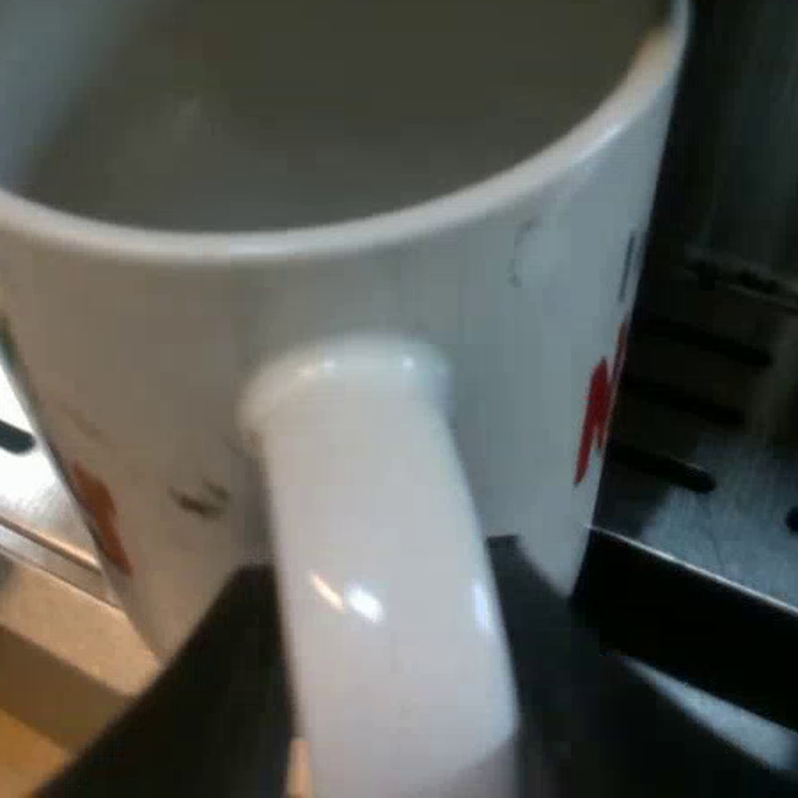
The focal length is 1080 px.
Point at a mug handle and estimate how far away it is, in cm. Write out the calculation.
Location: (380, 550)
Opposite edges: (279, 596), (488, 557)
Size in the image = sqrt((488 - 279)^2 + (596 - 557)^2) = 213 px
Actual size: about 1.7 cm
Depth = focal length * actual size / size in the image = 1080 * 1.7 / 213 = 8.6 cm
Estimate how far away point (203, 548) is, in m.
0.124
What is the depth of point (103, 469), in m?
0.122
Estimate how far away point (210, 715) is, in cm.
7.8
